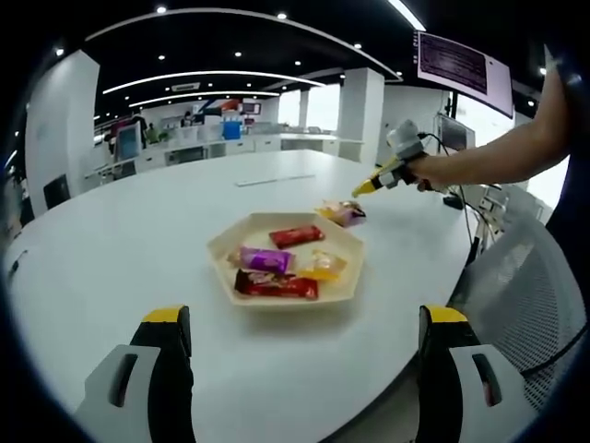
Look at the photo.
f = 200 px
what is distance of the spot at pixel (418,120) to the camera Somewhere near 3571 mm.
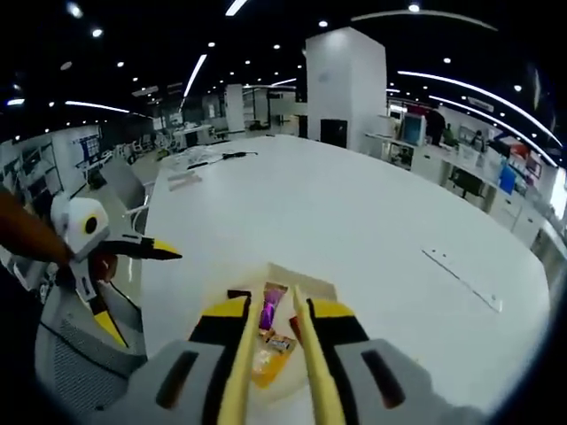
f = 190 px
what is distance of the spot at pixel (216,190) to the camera Somewhere near 642 mm.
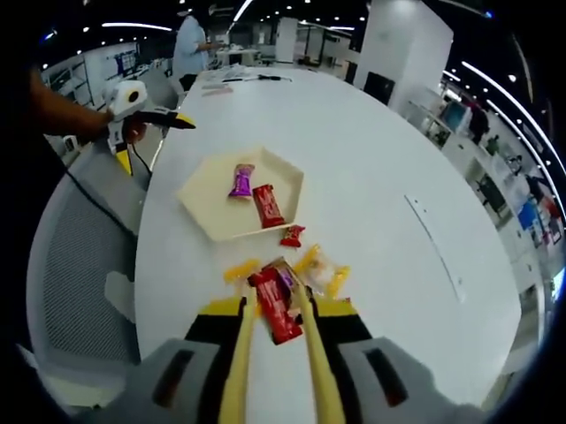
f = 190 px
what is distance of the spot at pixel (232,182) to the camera Somewhere near 337 mm.
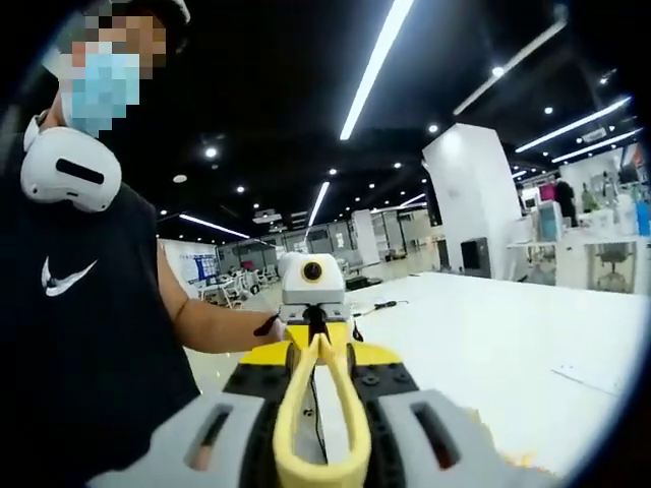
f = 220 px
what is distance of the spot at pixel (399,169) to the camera Somewhere near 4101 mm.
